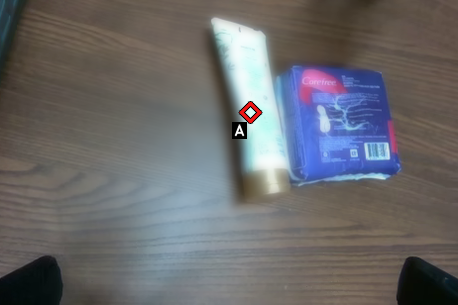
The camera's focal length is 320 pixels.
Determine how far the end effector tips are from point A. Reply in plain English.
From the end effector fingertips to point A it is 25.3 centimeters.

